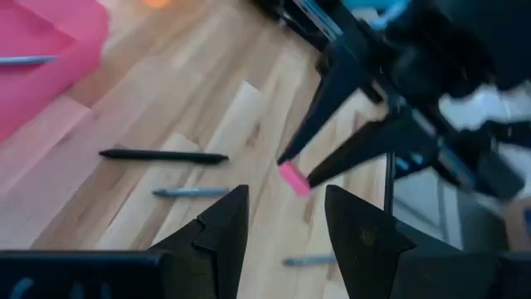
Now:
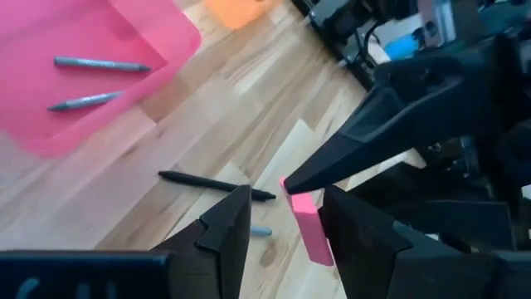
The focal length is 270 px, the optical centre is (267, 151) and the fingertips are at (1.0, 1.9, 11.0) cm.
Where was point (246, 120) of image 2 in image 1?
[186, 91]
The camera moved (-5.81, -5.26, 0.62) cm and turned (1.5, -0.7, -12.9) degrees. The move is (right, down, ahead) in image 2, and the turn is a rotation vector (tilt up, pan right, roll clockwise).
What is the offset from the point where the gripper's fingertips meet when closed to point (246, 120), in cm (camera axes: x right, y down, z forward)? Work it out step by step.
In image 1: (186, 91)
Lens distortion: small
Corrected for the turn = (186, 91) rotated by (-1.5, 0.7, 12.9) degrees = (205, 82)
Shift in x = 205 - 246 = -41 px
Pixels from centre = 205 - 267 = -62 px
Depth = (focal length · move right - pixels from centre · move ahead) / shift = (270 · (-5.81) - (-62) · 0.62) / (-41) = (-1568.7 - (-38.44)) / (-41) = -1530.26 / (-41) = 37.3 cm
Right of the camera = (x - centre x) · depth / focal length = (246 - 267) · 37.3 / 270 = -2.9 cm
Down from the camera = (y - centre y) · depth / focal length = (120 - 151) · 37.3 / 270 = -4.3 cm
From the fingertips = (right, down, depth) - fingertips = (-2.9, -4.3, 37.3) - (1.0, 1.9, 11.0) = (-3.9, -6.2, 26.3) cm
If I closed now, would that point be between the fingertips? no
